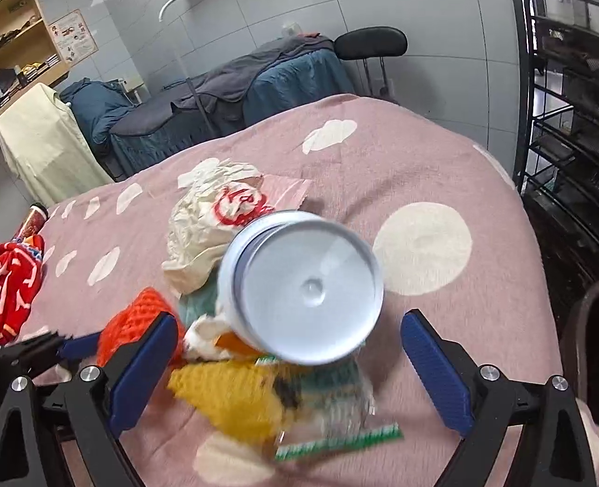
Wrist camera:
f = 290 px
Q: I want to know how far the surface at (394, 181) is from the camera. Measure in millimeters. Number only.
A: 212
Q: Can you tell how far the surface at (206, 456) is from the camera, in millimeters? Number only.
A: 143
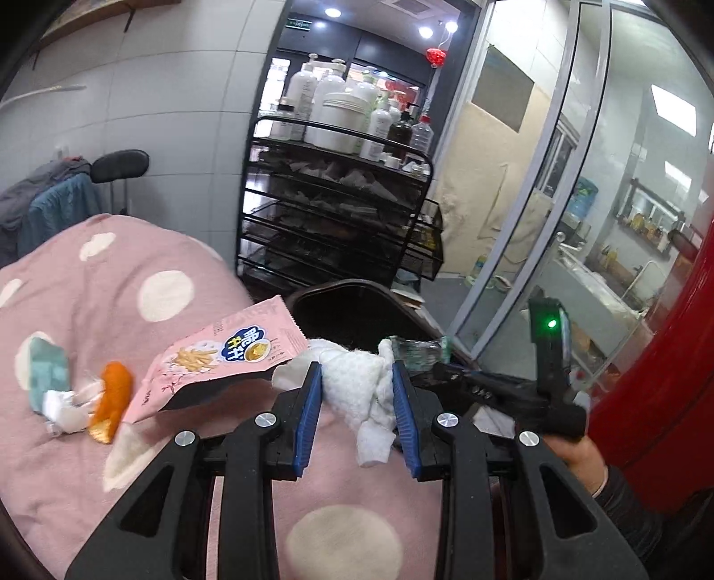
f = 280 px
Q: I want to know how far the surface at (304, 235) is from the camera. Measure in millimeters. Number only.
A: 710
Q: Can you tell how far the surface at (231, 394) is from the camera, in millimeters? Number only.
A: 176
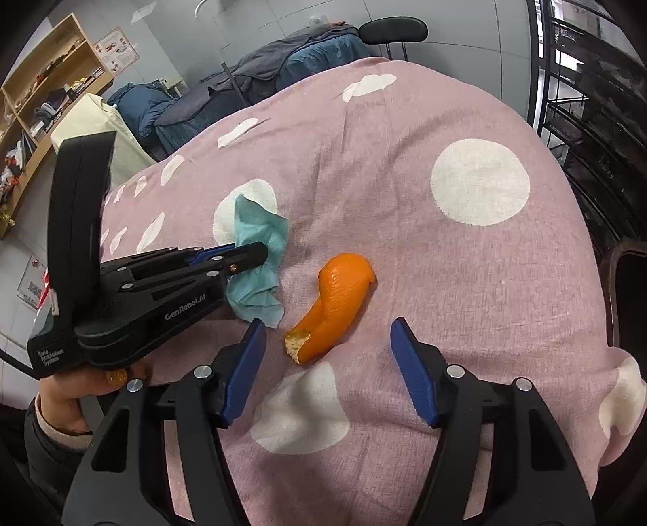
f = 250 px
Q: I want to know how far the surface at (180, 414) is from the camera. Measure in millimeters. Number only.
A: 52
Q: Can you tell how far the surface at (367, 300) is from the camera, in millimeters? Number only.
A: 156
